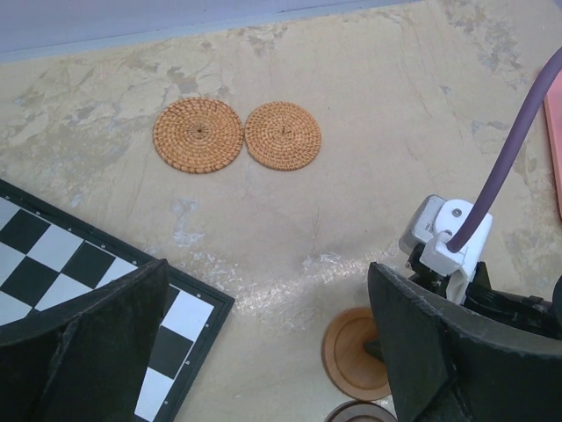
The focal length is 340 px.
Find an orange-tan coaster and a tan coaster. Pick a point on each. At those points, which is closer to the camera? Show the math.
Orange-tan coaster: at (360, 375), depth ≈ 34.0 cm
Tan coaster: at (198, 134), depth ≈ 41.1 cm
Depths: 34.0 < 41.1
Closer: orange-tan coaster
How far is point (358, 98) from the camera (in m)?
0.477
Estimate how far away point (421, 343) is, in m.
0.093
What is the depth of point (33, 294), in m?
0.307
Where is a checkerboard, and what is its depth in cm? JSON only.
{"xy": [57, 258], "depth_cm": 32.1}
